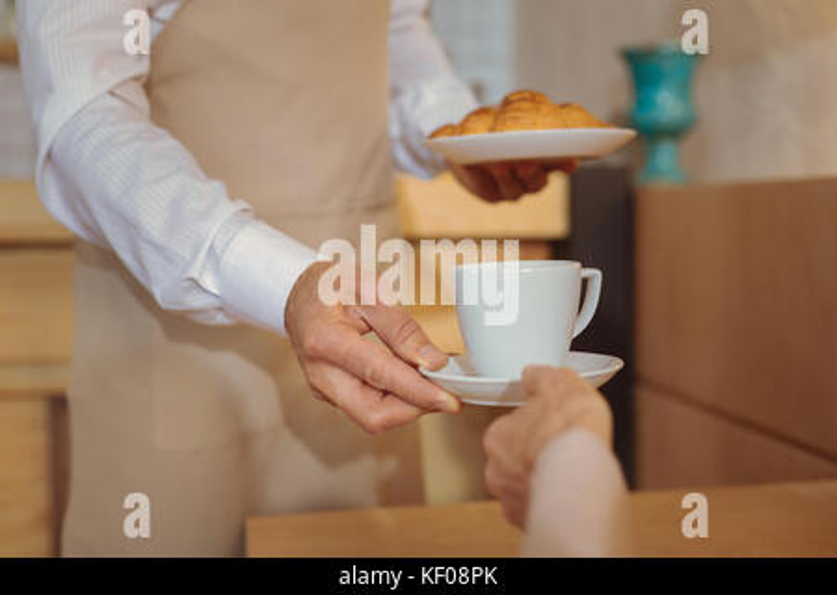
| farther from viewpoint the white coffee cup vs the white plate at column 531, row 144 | white plate |
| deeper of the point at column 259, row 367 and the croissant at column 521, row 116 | point at column 259, row 367 |
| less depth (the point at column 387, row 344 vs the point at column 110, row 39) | point at column 387, row 344 |
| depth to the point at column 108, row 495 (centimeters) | 149 |
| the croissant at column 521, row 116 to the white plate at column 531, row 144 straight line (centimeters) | 7 |
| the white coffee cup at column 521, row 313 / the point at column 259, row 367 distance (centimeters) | 60 |
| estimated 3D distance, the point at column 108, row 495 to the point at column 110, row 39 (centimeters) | 51 |
